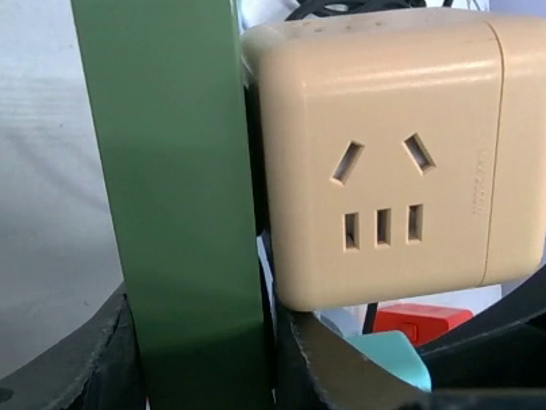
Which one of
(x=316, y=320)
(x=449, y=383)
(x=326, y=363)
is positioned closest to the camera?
(x=326, y=363)

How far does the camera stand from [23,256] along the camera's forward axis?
0.611ft

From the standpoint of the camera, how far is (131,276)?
0.342ft

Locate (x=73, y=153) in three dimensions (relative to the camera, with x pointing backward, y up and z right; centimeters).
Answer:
(-20.3, 2.0, -7.9)

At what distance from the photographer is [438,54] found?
9.2cm

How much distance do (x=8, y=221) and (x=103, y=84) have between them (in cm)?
11.6

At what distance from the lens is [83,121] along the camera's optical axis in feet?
0.68

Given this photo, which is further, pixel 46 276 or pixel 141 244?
pixel 46 276

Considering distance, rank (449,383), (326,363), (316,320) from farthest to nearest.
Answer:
(449,383)
(316,320)
(326,363)

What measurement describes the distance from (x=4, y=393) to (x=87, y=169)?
146mm

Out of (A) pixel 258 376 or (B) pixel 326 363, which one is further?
(A) pixel 258 376

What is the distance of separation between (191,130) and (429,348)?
0.13m

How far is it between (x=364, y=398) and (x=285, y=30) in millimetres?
69

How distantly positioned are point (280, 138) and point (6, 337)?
0.14 metres

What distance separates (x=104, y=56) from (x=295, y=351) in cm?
6.0

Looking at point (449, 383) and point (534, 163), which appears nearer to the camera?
point (534, 163)

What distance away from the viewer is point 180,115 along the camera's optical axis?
9.4 cm

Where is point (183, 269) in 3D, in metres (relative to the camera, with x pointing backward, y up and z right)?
(-0.105, -0.013, -0.018)

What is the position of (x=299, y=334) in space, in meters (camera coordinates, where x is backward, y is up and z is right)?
(-0.100, -0.024, 0.005)

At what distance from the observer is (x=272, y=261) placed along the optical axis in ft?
0.36

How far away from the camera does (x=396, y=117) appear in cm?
9.3

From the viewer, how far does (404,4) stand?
392 millimetres

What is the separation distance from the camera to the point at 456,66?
9.1cm
